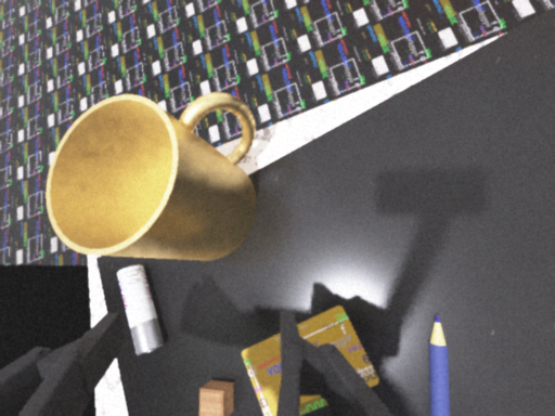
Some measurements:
### Which lies at a shorter distance from the camera: the spot at column 554, row 14 or the pen @ column 438, row 373?
the pen @ column 438, row 373

### Please estimate how far the spot at column 554, row 14 lies from the mug @ column 132, row 177. Give it in m.
0.325 m

### How far apart are the block @ column 217, row 399 and the spot at column 199, row 197 in real space, point to point (m)?
0.145 m

### What's the camera's distance to the spot at column 308, row 192 (m)?
0.234 m

### Find how much deeper the battery @ column 140, row 309 is than the block @ column 217, row 399 in this image. Give it in m.
0.035 m

### Could you check if the mug @ column 132, row 177 is closer to the camera than 0.41 m? Answer yes or no.
yes

### Could you estimate how far the card @ column 318, row 333 is from the camera (m)?
0.210 m

### For the spot at column 185, row 170 and the spot at column 214, row 377, which is farther from the camera?
the spot at column 214, row 377

